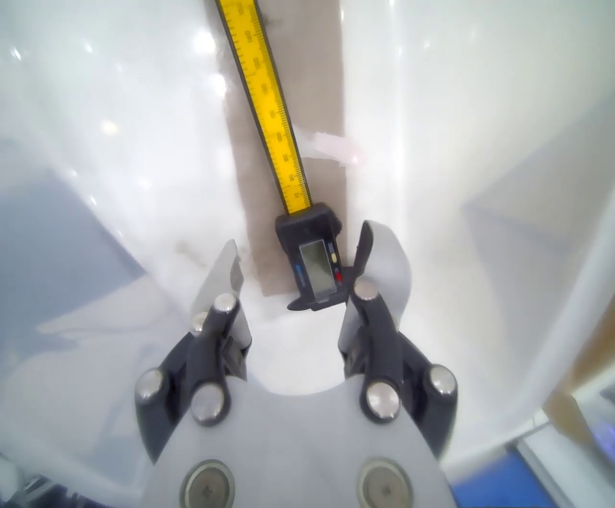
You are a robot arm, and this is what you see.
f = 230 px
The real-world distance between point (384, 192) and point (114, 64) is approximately 0.149 m.
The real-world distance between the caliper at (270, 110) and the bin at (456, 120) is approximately 0.104 m.
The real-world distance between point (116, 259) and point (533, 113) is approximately 0.271 m.
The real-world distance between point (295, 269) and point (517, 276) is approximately 0.200 m.
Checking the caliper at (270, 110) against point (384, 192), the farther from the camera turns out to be point (384, 192).
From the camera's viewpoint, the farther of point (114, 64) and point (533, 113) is point (533, 113).
